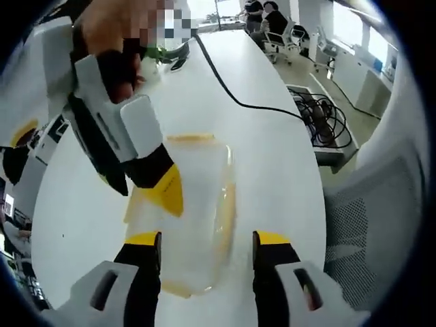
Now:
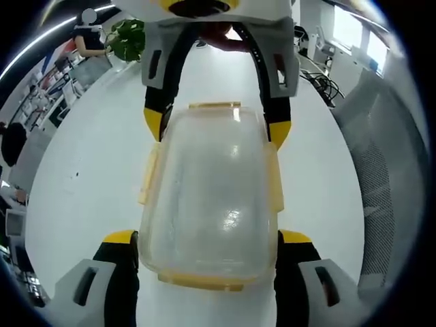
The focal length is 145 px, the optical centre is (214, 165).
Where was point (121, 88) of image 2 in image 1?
hidden
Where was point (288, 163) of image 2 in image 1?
[223, 286]
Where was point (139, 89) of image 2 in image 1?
hidden
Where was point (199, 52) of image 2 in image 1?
[170, 81]
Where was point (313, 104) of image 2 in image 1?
[297, 182]
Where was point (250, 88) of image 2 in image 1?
[207, 162]
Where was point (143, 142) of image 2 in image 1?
[103, 229]
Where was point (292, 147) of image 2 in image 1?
[235, 269]
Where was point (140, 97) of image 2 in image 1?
hidden
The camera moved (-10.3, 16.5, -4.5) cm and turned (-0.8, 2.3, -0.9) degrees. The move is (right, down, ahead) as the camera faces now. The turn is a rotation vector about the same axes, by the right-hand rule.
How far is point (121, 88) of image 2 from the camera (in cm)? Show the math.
In image 1: hidden, so can't triangulate
Depth ~ 40.6 cm
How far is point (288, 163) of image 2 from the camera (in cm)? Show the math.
In image 1: (223, 286)
Lens distortion: too large to triangulate
Depth ~ 19.1 cm
